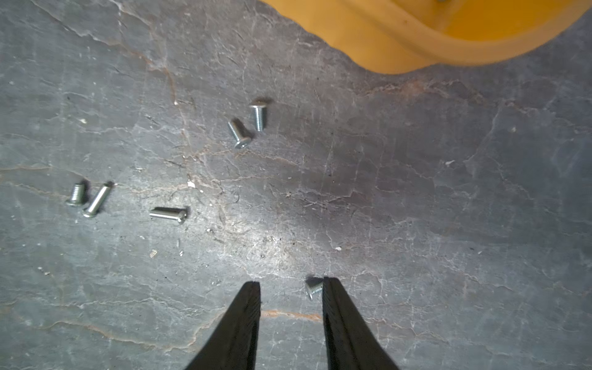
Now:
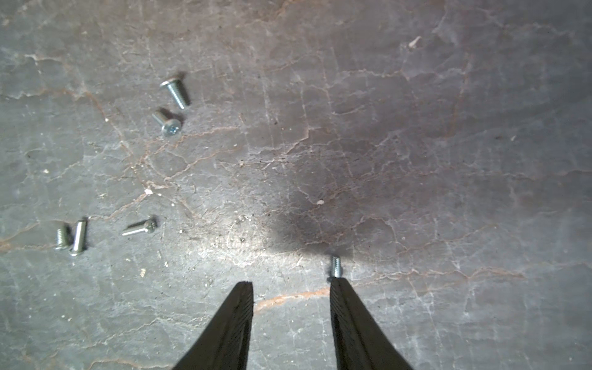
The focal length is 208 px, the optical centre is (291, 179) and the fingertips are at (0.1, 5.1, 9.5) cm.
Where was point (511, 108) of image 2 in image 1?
[486, 233]
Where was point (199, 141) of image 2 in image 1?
[259, 162]
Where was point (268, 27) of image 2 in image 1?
[355, 99]
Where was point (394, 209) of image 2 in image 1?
[388, 272]
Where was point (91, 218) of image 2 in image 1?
[117, 185]
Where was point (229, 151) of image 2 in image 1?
[282, 180]
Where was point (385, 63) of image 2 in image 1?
[425, 168]
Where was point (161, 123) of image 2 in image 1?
[234, 133]
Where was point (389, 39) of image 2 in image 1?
[435, 153]
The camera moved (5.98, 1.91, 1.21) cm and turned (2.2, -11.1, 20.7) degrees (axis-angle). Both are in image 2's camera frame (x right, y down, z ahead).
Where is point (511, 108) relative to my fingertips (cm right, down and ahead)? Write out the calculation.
In image 1: (486, 233)
Lens distortion: small
Corrected for the turn = (486, 233) rotated by (-2.2, 11.1, -20.7) degrees = (592, 156)
Disparity in x = 592 - 511 = 81 px
Pixels from centre = 592 - 291 = 301 px
Depth = (focal length × move right - pixels from centre × move ahead) / disparity = (208 × 5.98 - 301 × 1.21) / 81 = (1243.84 - 364.21) / 81 = 879.63 / 81 = 10.9 cm
Right of the camera ≈ 11.6 cm
Down from the camera ≈ -3.4 cm
From the fingertips = (right, down, depth) - fingertips = (11.6, -3.4, 10.9) - (0.1, 5.1, 9.5) = (11.5, -8.5, 1.4) cm
Between the fingers? no
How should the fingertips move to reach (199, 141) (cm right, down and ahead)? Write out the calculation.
In image 1: (259, 162)
Lens distortion: small
Corrected for the turn = (259, 162) rotated by (-2.2, 11.1, -20.7) degrees = (296, 175)
Disparity in x = 296 - 199 = 97 px
Pixels from centre = 296 - 291 = 5 px
Depth = (focal length × move right - pixels from centre × move ahead) / disparity = (208 × 5.98 - 5 × 1.21) / 97 = (1243.84 - 6.05) / 97 = 1237.79 / 97 = 12.8 cm
Right of the camera ≈ -5.6 cm
Down from the camera ≈ -2.1 cm
From the fingertips = (right, down, depth) - fingertips = (-5.6, -2.1, 12.8) - (0.1, 5.1, 9.5) = (-5.7, -7.2, 3.3) cm
Between the fingers? no
